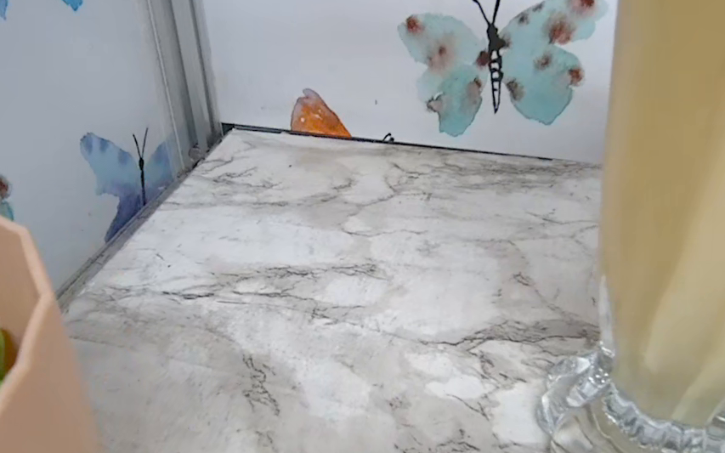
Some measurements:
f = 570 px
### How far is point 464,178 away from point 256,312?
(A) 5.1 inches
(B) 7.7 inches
(B) 7.7 inches

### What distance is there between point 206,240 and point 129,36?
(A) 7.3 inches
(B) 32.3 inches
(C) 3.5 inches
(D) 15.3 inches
(A) 7.3 inches

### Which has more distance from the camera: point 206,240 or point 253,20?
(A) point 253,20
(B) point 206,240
(A) point 253,20

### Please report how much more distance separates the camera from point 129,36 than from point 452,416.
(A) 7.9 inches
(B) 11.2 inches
(A) 7.9 inches

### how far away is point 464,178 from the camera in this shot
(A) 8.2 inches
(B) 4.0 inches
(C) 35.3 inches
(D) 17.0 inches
(D) 17.0 inches

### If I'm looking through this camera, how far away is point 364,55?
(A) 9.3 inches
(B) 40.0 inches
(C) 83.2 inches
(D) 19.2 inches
(D) 19.2 inches

